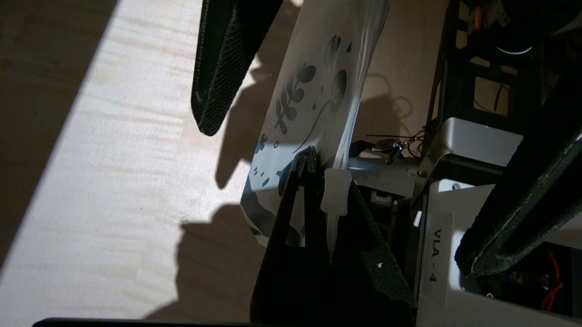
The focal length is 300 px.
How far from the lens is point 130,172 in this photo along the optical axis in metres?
0.209

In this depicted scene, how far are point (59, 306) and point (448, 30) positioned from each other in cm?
53.8

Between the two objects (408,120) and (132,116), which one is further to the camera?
(408,120)

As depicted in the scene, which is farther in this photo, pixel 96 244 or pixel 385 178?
pixel 385 178

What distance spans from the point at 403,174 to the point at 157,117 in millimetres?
747

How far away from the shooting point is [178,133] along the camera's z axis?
0.727ft

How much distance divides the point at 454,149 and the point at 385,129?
79.9 centimetres

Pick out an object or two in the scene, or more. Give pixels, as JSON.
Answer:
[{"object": "bag", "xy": [309, 86]}, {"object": "white zip slider", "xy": [336, 197]}]

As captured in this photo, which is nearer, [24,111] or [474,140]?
[24,111]

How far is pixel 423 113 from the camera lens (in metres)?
1.195

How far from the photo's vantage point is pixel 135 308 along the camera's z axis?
194 mm

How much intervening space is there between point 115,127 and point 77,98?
34 millimetres

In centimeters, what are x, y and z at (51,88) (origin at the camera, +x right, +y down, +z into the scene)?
(-17.2, -5.8, 20.9)

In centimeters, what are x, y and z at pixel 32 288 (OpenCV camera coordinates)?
(-16.3, 7.5, 18.5)

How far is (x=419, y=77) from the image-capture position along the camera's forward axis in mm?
1230

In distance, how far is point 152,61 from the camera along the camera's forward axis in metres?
0.228

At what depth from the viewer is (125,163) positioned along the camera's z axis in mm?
210

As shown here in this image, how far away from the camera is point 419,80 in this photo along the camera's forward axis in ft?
4.028
